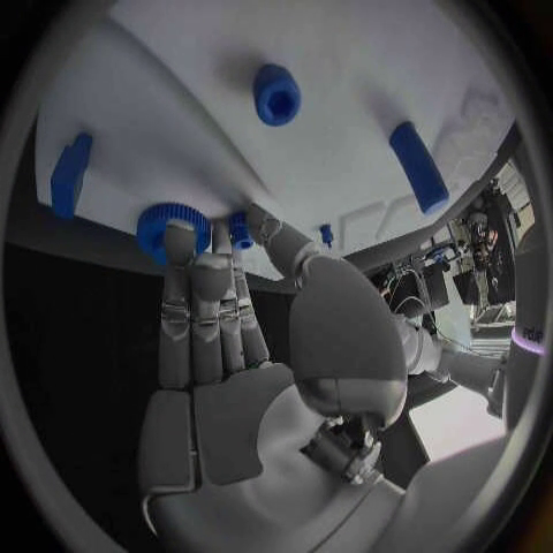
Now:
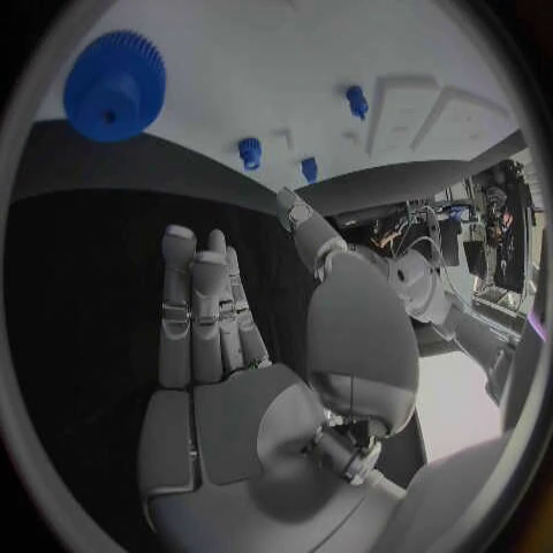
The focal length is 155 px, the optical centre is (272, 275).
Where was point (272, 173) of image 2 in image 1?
[269, 271]
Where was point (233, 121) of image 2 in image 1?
[243, 250]
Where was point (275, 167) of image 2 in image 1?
[271, 268]
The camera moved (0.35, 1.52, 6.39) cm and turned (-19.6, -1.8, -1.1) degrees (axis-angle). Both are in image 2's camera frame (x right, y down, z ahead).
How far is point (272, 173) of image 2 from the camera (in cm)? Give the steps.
In image 1: (269, 271)
Lens distortion: too large to triangulate
Depth ≈ 20.5 cm
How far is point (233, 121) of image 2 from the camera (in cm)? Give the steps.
In image 1: (243, 250)
Lens distortion: too large to triangulate
Depth ≈ 9.8 cm
